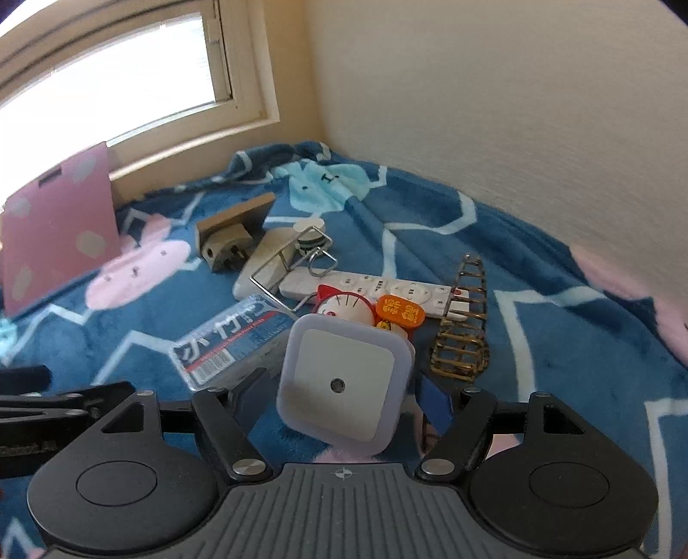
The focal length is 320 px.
Along the viewing direction, how far away is the spot at (383, 332)?
a: 8 centimetres
b: 27 centimetres
c: 15 centimetres
c: 15 centimetres
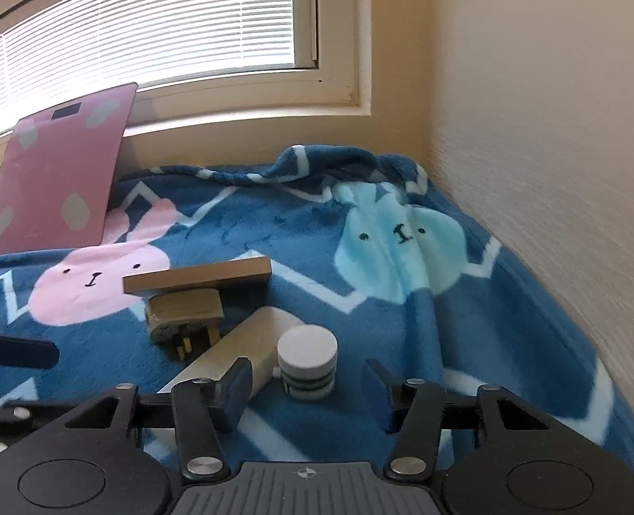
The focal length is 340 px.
Along the viewing direction, how far away is the spot at (295, 340)?
a: 8 centimetres
b: 18 centimetres
b: 18 centimetres
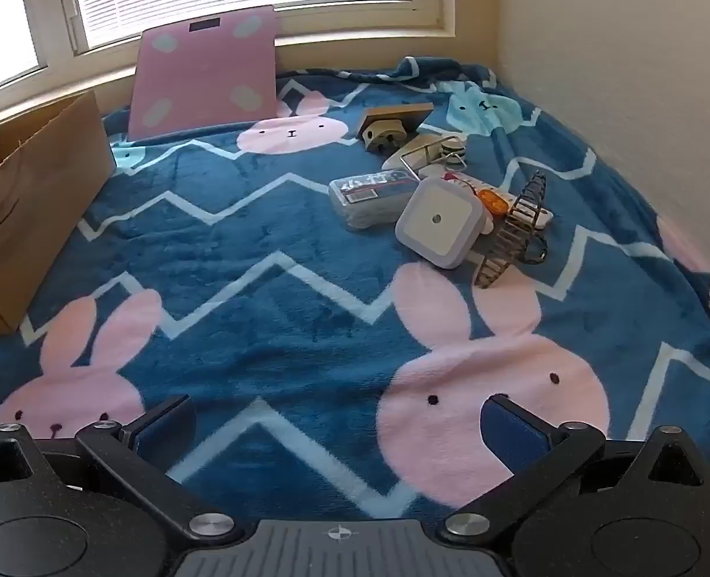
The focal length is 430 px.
Along the viewing direction, how far away is the spot at (400, 375)?
a: 95 centimetres
b: 51 centimetres
c: 28 centimetres
c: 28 centimetres
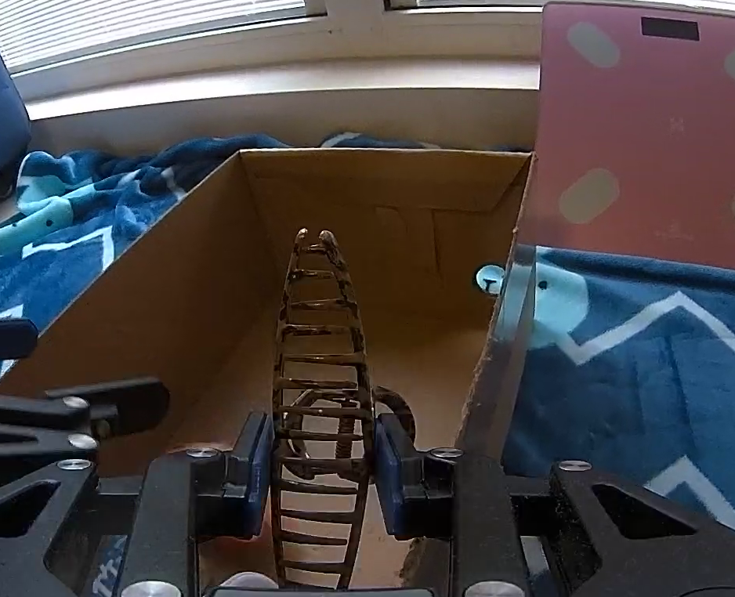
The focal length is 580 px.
Along the viewing direction, how far away is the spot at (715, 488)?
a: 14 centimetres
b: 28 centimetres
b: 28 centimetres
